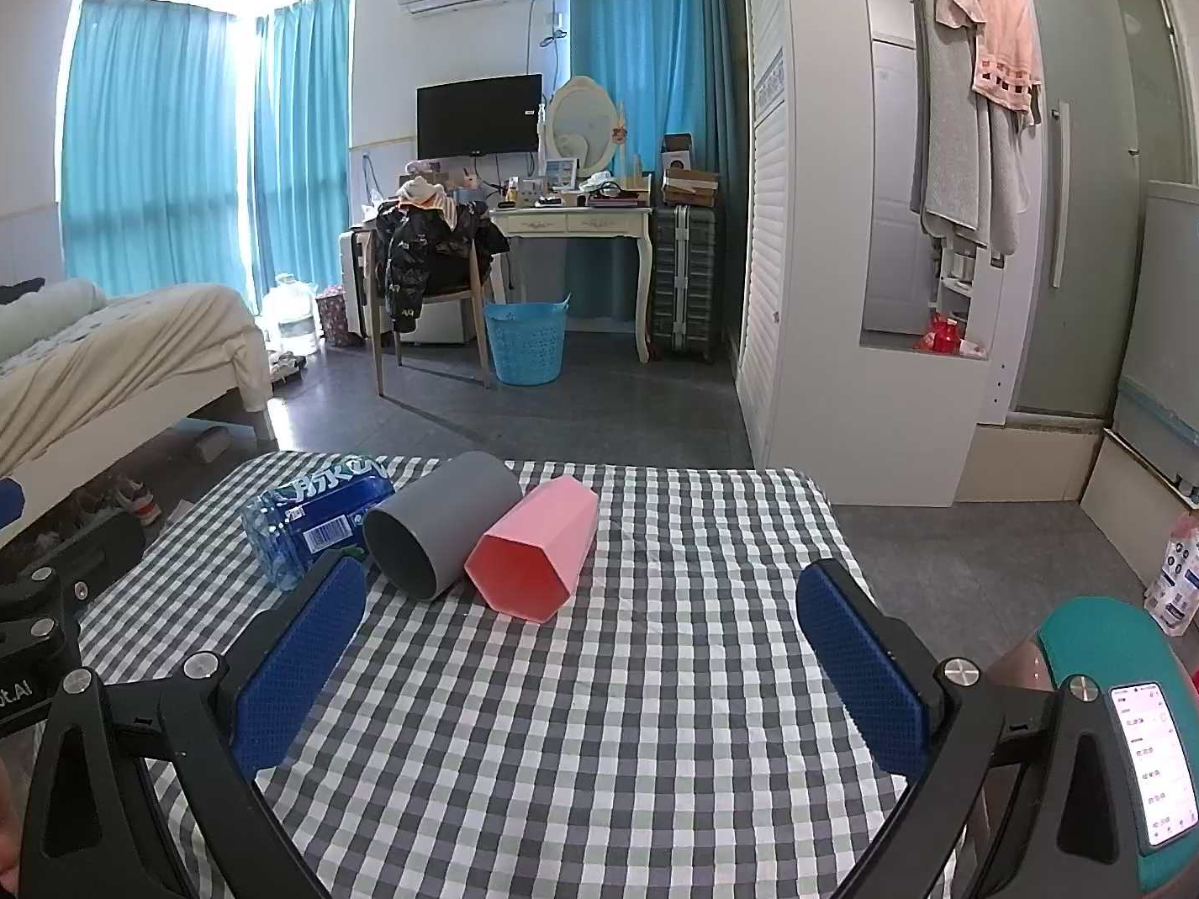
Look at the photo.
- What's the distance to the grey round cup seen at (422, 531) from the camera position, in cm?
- about 29.8 cm
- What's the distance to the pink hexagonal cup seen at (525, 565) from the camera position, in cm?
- about 29.1 cm
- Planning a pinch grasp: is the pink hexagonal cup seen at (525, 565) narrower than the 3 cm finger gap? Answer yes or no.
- no
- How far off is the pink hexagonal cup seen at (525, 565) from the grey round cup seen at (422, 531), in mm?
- about 66 mm
